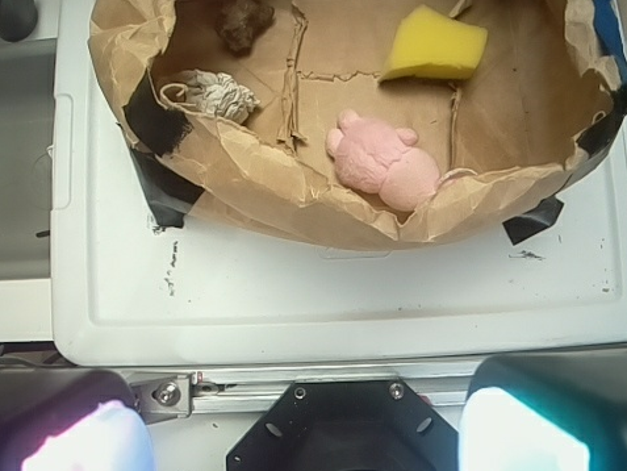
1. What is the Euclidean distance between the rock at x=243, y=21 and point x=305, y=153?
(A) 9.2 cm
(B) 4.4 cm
A
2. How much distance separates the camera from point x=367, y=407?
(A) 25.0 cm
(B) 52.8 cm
A
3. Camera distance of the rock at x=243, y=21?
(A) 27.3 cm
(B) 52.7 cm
A
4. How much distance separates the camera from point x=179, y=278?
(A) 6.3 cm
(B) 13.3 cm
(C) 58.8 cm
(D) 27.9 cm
D
